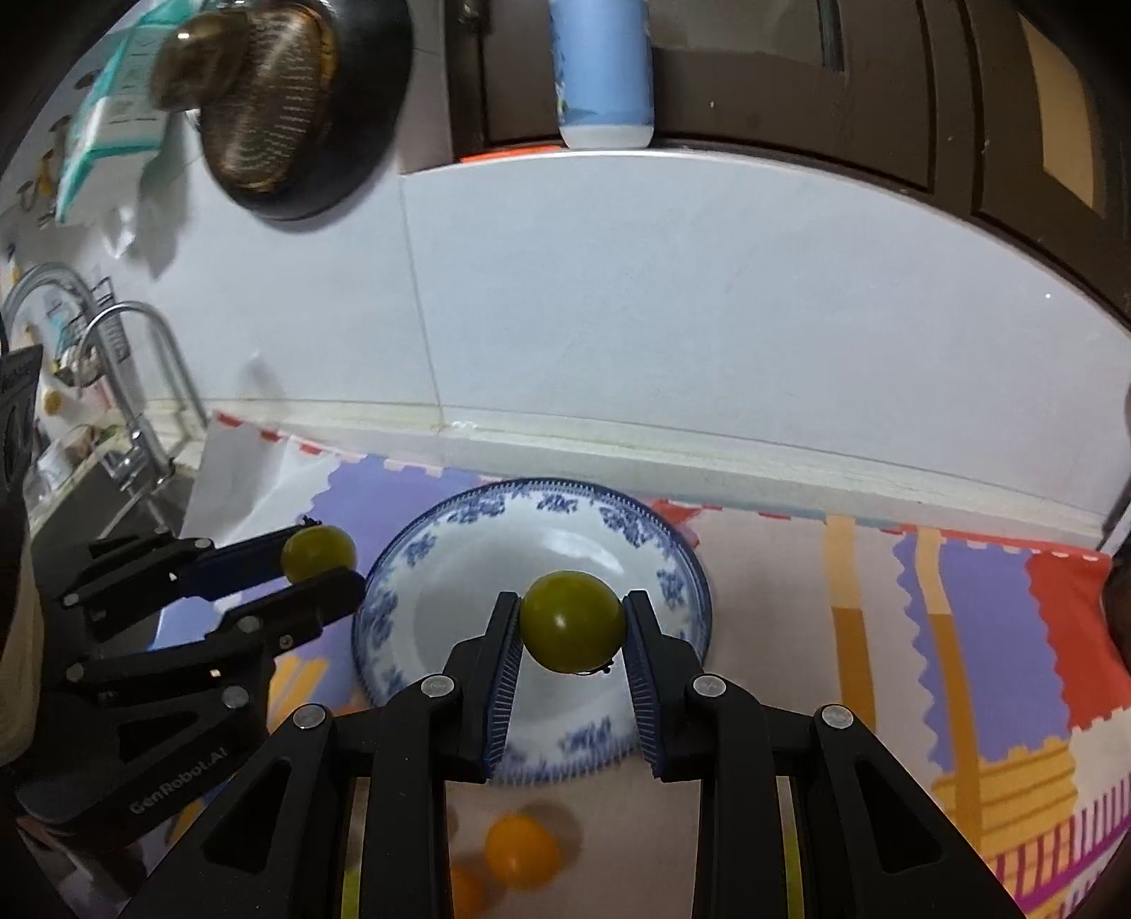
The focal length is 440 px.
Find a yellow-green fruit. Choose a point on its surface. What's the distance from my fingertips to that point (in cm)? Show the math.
Where the fingertips would meet: at (575, 606), depth ≈ 12.9 cm
Yellow-green fruit: at (571, 620), depth ≈ 9.9 cm
Forward = object depth − fingertip depth = 9.9 − 12.9 = -3.0 cm
Right of the fingertips ≈ -0.1 cm
Down from the fingertips ≈ -0.5 cm
Straight-line distance = √(forward² + right² + down²) = √((-3.0)² + (-0.1)² + (-0.5)²) = 3.0 cm
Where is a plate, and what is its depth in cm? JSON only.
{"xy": [433, 588], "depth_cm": 27.0}
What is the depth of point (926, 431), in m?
0.235
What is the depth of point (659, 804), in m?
0.167
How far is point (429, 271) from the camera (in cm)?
26.3
